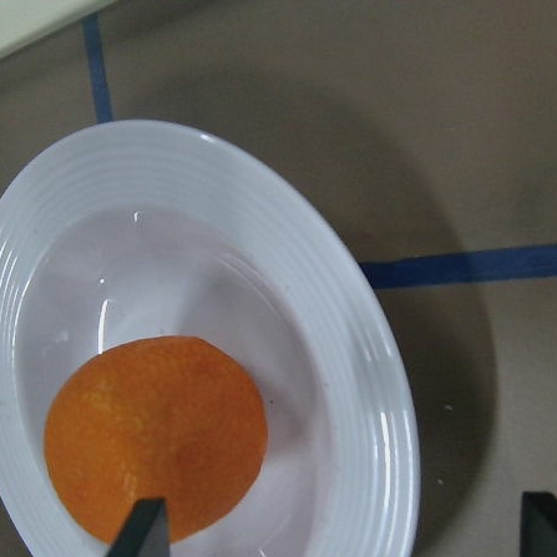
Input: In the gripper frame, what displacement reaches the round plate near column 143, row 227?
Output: Shift 2.8 inches left, 3.1 inches up and 2.6 inches forward.
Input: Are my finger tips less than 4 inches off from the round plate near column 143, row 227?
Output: no
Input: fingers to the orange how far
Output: Close to 2.4 inches.
